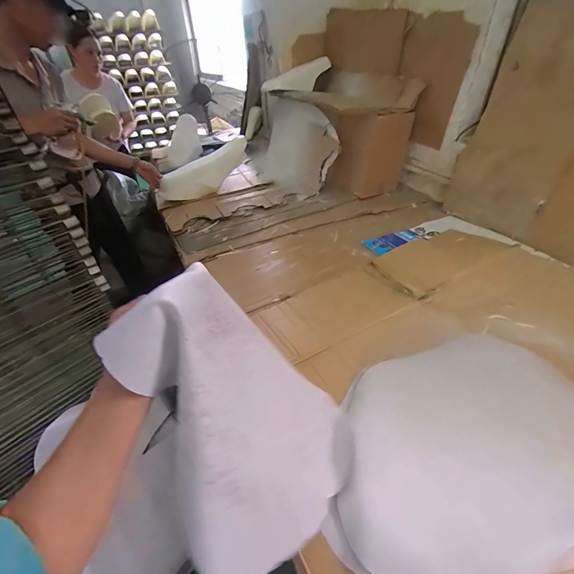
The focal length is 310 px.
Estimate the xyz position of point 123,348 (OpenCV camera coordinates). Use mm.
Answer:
(-153, 58, 291)

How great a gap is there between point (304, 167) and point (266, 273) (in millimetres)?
768

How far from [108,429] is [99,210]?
145.2 centimetres

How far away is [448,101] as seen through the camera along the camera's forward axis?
129.3cm

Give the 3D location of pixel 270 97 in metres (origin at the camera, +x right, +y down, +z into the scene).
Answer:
(-0.099, -1.154, 1.897)

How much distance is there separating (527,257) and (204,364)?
1.077 meters

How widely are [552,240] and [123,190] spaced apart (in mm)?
2333

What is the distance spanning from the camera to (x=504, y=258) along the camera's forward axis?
0.999m

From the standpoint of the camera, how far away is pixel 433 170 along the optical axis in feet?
4.816

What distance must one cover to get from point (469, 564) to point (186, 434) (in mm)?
488

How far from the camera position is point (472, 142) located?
1.243 meters

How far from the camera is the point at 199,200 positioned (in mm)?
1519

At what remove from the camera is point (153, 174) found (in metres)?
1.462

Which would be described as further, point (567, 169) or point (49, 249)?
point (567, 169)

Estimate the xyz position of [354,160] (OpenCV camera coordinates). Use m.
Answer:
(0.332, -0.628, 1.541)

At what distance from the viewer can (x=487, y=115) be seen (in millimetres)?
1185

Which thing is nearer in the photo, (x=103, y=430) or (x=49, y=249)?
(x=103, y=430)

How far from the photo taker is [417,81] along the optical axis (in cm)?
137.4

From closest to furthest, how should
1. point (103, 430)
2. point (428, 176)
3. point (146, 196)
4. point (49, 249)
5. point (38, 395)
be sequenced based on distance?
point (103, 430) < point (49, 249) < point (38, 395) < point (428, 176) < point (146, 196)

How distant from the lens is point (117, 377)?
0.973 feet

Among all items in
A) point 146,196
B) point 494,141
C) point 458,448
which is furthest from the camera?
point 146,196

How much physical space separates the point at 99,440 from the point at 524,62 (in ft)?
5.148

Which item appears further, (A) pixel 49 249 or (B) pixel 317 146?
(B) pixel 317 146
